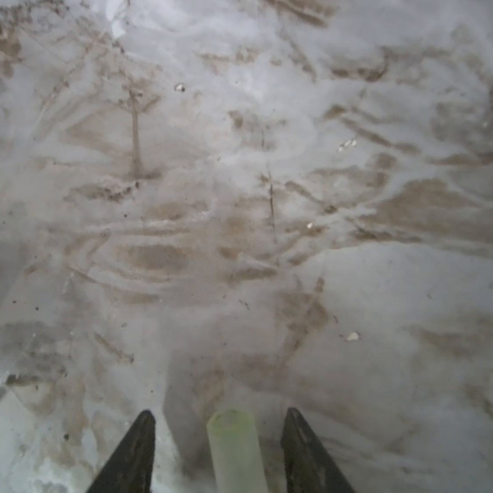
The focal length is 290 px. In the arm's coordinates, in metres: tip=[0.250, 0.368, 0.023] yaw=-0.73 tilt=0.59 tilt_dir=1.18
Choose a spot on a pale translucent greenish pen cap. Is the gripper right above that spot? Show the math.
Pale translucent greenish pen cap: pixel (238, 455)
Where the gripper would land: (224, 419)
Gap right in the image ≈ 0.004 m
Gap up in the image ≈ -0.009 m
Image right, in the arm's axes = (cos(yaw), sin(yaw)) = (cos(-0.73), sin(-0.73)) = (0.745, -0.667)
Image up, in the arm's axes = (-sin(yaw), cos(yaw)) = (0.667, 0.745)
Move = gap right · image right + gap up · image up = 0.004 · (0.745, -0.667) + (-0.009) · (0.667, 0.745) = (-0.003, -0.009) m
Goal = tip + move = (0.250, 0.368) + (-0.003, -0.009) = (0.247, 0.359) m
Length of the move = √((-0.003)² + (-0.009)²) = 0.009 m
Lined up (within 0.02 m)? 0.009 < 0.02, so yes
